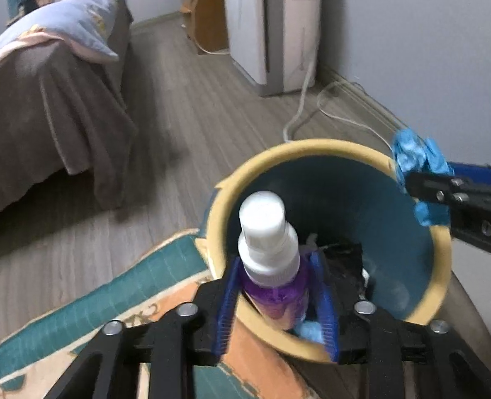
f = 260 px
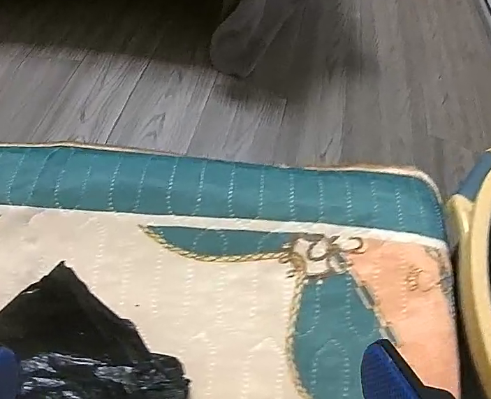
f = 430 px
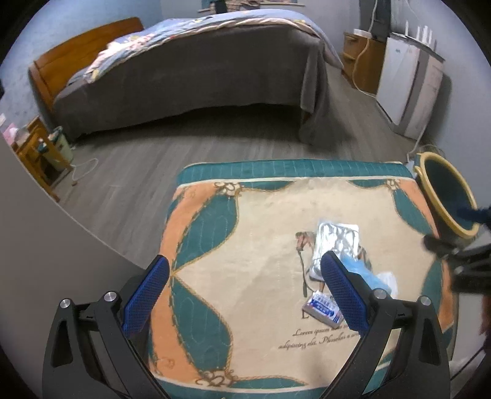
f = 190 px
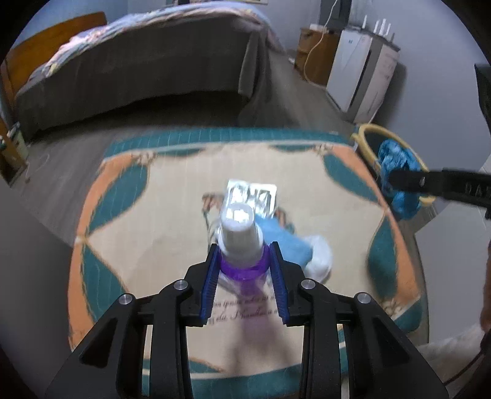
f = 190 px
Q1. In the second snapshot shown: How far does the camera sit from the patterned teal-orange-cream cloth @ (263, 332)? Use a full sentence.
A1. The z-distance from the camera to the patterned teal-orange-cream cloth @ (263, 332) is 9.3 inches.

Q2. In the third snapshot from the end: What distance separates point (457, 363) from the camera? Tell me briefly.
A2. Measured from the camera, point (457, 363) is 9.2 inches away.

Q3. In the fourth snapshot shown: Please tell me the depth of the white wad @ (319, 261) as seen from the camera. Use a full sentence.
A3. From where the picture was taken, the white wad @ (319, 261) is about 7.9 inches away.

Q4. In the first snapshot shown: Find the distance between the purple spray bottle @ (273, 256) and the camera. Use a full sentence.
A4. Along the camera's viewing axis, the purple spray bottle @ (273, 256) is 3.7 inches out.

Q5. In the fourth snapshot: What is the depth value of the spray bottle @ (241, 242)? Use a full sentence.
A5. Along the camera's viewing axis, the spray bottle @ (241, 242) is 3.5 inches out.

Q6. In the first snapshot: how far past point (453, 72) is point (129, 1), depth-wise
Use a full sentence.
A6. Subtracting the depth of point (453, 72) from that of point (129, 1) gives 60.5 inches.

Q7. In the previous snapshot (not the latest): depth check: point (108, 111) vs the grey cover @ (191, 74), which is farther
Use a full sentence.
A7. As for point (108, 111) and the grey cover @ (191, 74), the farther away is point (108, 111).

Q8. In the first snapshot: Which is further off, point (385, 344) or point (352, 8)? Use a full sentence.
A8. Between point (385, 344) and point (352, 8), the more distant from the lens is point (352, 8).

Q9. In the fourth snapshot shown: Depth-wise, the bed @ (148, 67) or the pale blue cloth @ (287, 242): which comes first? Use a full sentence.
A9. Depth-wise, of the bed @ (148, 67) and the pale blue cloth @ (287, 242), the nearer is the pale blue cloth.

